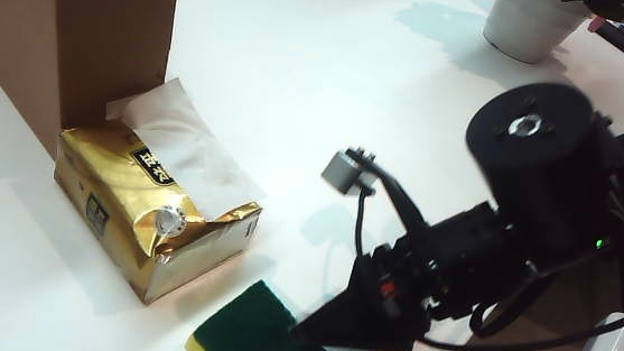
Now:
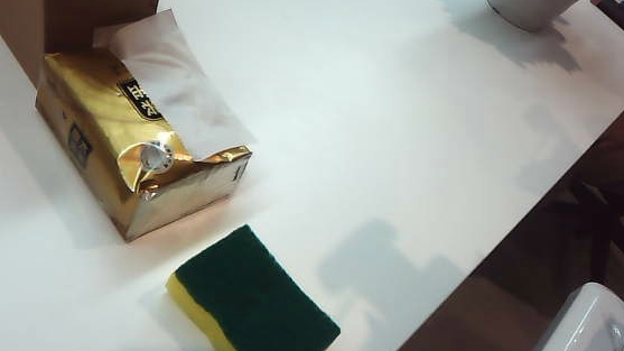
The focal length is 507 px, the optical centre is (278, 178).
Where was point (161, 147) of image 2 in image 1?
[174, 211]
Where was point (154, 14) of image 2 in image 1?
[162, 83]
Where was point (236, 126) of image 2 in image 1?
[245, 183]
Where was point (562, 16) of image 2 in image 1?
[562, 45]
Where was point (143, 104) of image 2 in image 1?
[156, 171]
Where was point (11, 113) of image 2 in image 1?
[31, 187]
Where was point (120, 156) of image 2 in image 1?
[135, 222]
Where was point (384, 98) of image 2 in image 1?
[389, 141]
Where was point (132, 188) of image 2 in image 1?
[148, 253]
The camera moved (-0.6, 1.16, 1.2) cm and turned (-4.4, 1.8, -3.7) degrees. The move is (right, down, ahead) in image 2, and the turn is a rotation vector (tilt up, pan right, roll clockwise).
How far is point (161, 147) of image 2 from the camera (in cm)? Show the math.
In image 1: (174, 211)
Lens distortion: small
Corrected for the turn = (174, 211) rotated by (4.4, -1.8, 3.7) degrees = (157, 165)
Parallax in y = 165 - 147 = 18 px
Pixels from centre = 165 - 178 = -13 px
Depth = (focal length × move down - pixels from centre × move ahead) / parallax = (507 × 1.16 - (-13) × 1.2) / 18 = (588.12 - (-15.6)) / 18 = 603.72 / 18 = 33.5 cm
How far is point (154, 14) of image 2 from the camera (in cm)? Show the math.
In image 1: (162, 83)
Lens distortion: small
Corrected for the turn = (162, 83) rotated by (4.4, -1.8, 3.7) degrees = (151, 33)
Parallax in y = 33 - 14 = 19 px
Pixels from centre = 33 - 178 = -145 px
Depth = (focal length × move down - pixels from centre × move ahead) / parallax = (507 × 1.16 - (-145) × 1.2) / 19 = (588.12 - (-174)) / 19 = 762.12 / 19 = 40.1 cm
